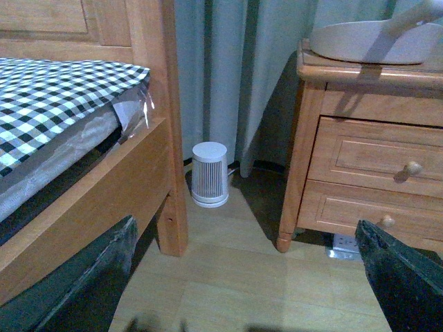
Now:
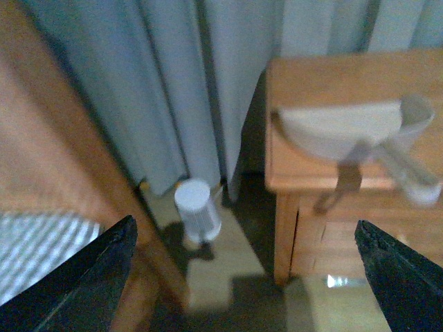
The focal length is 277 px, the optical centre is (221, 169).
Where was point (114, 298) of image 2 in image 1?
on the gripper
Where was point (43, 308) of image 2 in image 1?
on the gripper
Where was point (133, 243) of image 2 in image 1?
on the gripper
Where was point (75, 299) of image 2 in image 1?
on the gripper
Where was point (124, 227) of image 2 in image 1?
on the gripper
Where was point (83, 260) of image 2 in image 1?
on the gripper
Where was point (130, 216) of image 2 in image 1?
on the gripper
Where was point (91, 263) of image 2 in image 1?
on the gripper
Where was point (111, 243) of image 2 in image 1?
on the gripper
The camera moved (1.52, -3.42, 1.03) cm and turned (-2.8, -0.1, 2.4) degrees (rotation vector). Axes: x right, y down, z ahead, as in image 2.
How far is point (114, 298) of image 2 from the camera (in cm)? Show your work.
Match in image 1: it moves with the camera, so can't triangulate
Depth by eye: about 8.5 cm
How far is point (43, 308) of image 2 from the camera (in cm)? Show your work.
Match in image 1: it moves with the camera, so can't triangulate
Depth by eye: about 6.1 cm
